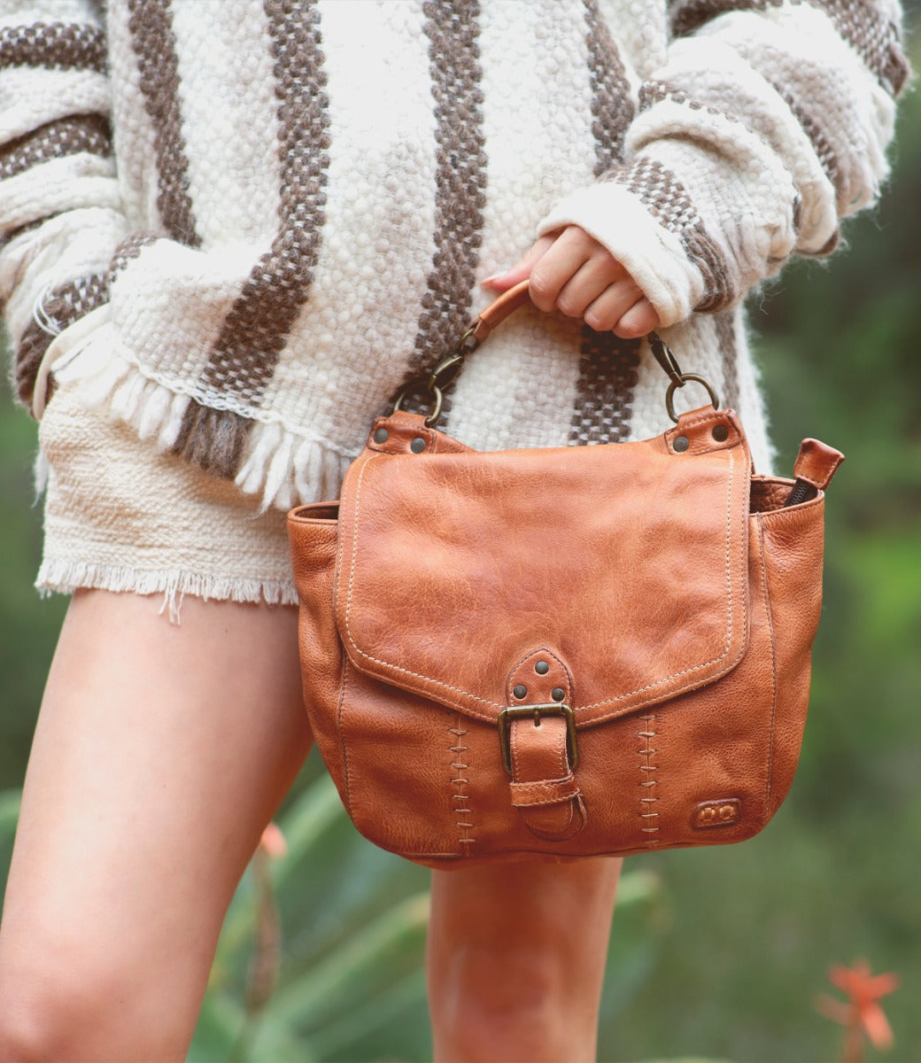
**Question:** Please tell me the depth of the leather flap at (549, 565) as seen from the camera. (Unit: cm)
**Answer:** 99.9 cm

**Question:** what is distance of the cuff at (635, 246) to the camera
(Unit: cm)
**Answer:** 99.3 cm

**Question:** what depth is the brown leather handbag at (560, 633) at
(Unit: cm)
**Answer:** 99.4 cm

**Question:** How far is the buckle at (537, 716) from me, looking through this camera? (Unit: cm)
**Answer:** 98.1 cm

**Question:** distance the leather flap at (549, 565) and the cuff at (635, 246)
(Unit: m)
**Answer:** 0.178 m

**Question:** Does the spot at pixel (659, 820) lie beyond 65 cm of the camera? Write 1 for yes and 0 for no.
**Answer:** 1

